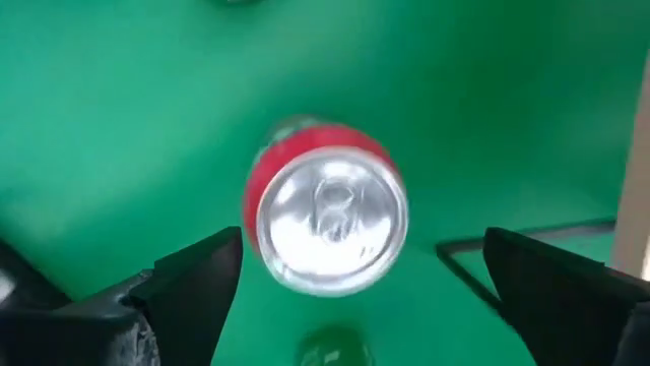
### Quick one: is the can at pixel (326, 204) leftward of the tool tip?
Yes.

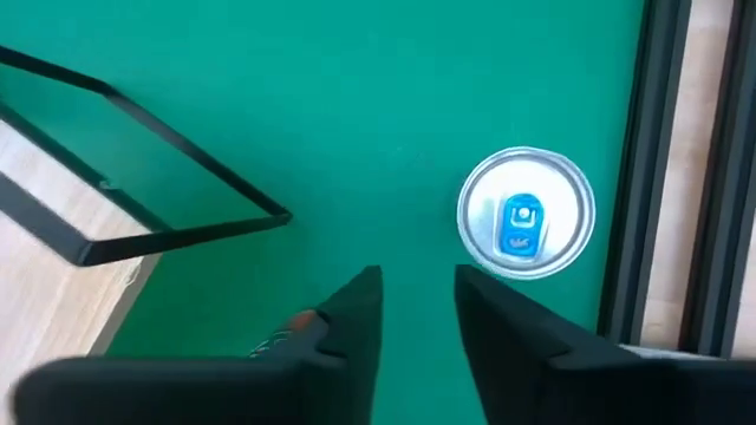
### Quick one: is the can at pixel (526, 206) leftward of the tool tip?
No.

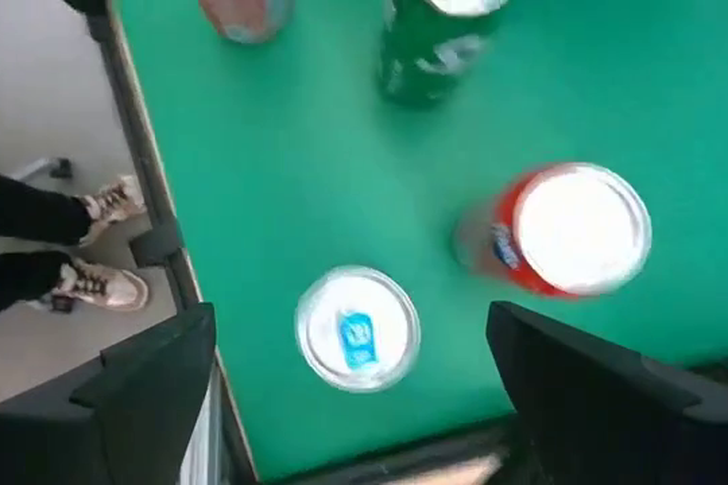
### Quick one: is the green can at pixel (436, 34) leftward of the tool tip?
No.

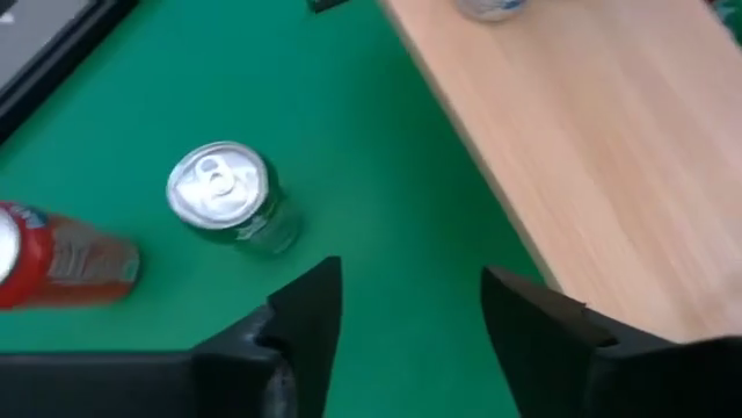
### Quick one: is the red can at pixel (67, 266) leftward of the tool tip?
Yes.

